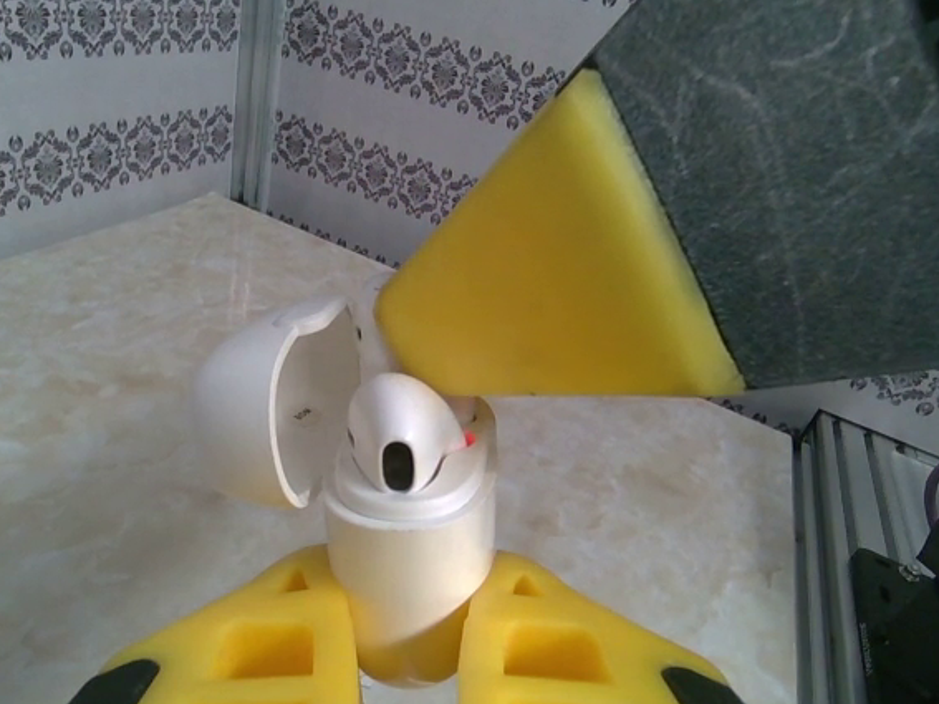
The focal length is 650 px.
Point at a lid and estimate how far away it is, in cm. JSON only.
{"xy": [274, 391], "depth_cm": 7.1}
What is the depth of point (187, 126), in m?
0.76
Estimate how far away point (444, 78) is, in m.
0.71
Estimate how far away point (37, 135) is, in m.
0.60
